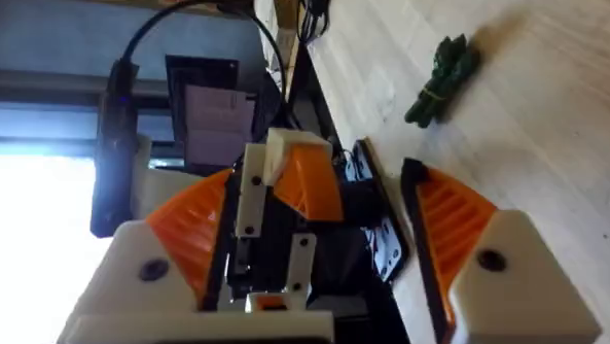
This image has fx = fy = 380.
Input: Depth order question: does the spot at pixel x=76, y=115 come after the spot at pixel x=558, y=122 going away from the camera? Reply YES or NO.
Output: YES
Input: Depth order question: does the spot at pixel x=28, y=144 come after the spot at pixel x=23, y=13 going away from the camera? Reply YES or NO.
Output: YES
Input: Depth order question: does the spot at pixel x=566, y=121 come after the spot at pixel x=510, y=225 going away from the camera? Reply YES or NO.
Output: YES
Input: Estimate how far from the lens the spot at pixel x=38, y=126 is. Give it in feet. Leave out the unit.
Output: 9.6
Input: Calculate the distance from the spot at pixel x=28, y=144 to the spot at pixel x=38, y=126. Give it in feet. Leave out the unit.
Output: 0.6
